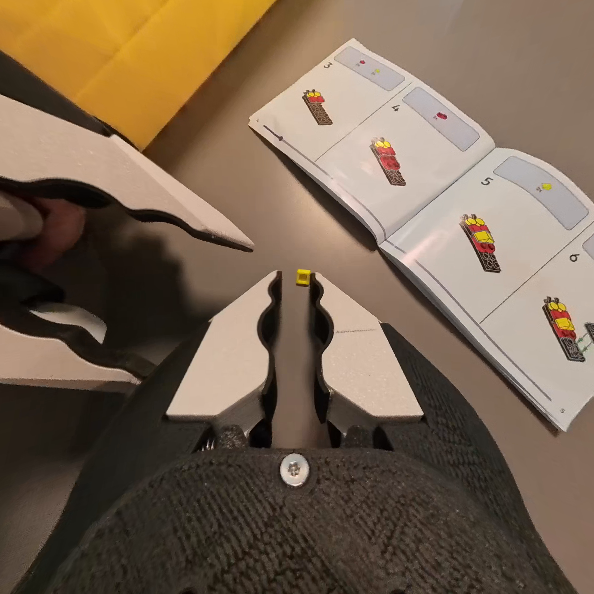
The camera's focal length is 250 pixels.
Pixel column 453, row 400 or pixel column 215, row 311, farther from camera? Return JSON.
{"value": "pixel column 215, row 311"}
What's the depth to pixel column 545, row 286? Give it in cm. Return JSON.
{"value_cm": 14.0}
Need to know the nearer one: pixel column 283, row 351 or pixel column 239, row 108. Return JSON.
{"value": "pixel column 283, row 351"}
